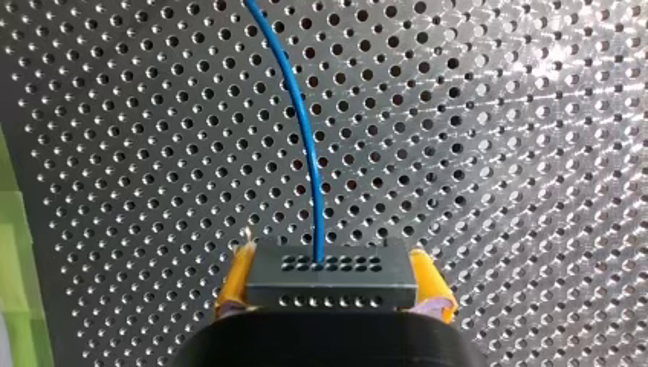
Q1. Would you say the table located at (495, 153) sits under 200 millimetres away from the camera?
A1. No.

Q2. Would you say the spot at pixel (547, 74) sits under 500 millimetres away from the camera?
A2. Yes.

Q3. Would you say the spot at pixel (126, 199) sits under 160 millimetres away from the camera?
A3. No.

Q4. Would you say the spot at pixel (147, 240) sits under 200 millimetres away from the camera?
A4. No.

Q5. Would you say the spot at pixel (124, 230) sits under 200 millimetres away from the camera?
A5. No.

Q6. Would you say the spot at pixel (127, 139) sits under 600 millimetres away from the camera?
A6. Yes.

Q7. How much distance separates the camera from the spot at pixel (275, 115)?
A7. Roughly 347 millimetres.

Q8. Report the point-to-point distance between the table located at (495, 153) and the spot at pixel (126, 199).
A8. Roughly 290 millimetres.

